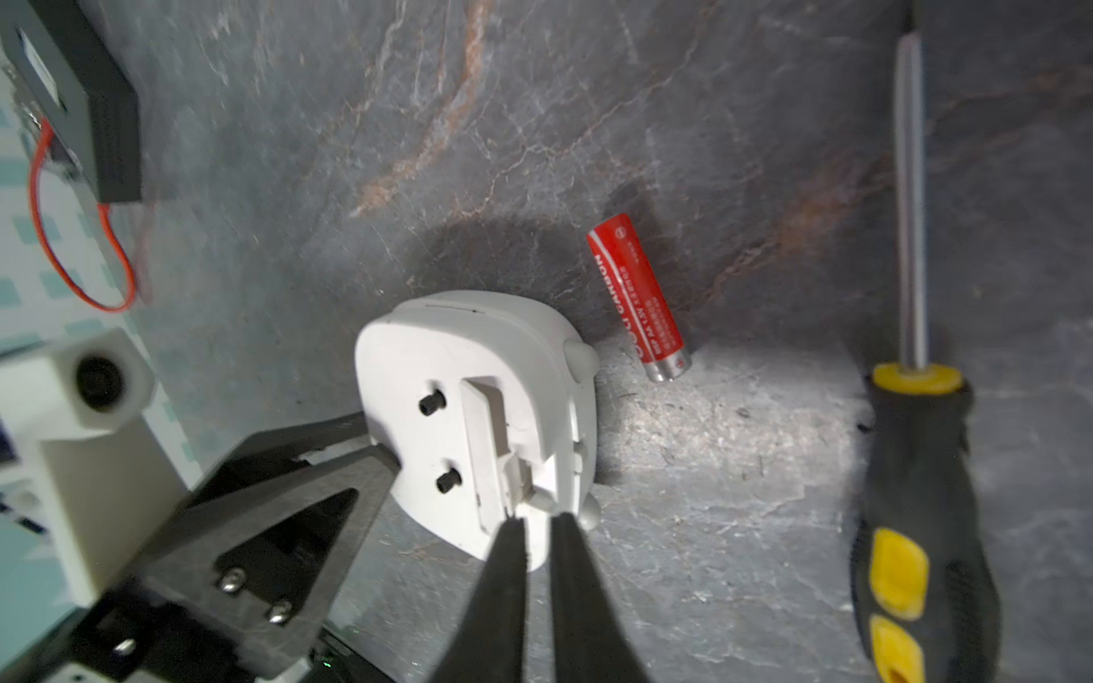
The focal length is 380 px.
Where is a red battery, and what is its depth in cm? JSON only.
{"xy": [639, 304], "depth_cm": 11.1}
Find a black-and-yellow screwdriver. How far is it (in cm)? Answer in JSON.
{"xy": [916, 503], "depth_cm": 8.6}
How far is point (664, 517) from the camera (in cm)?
14.4
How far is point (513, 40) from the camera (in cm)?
12.0
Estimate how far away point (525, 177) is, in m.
0.13
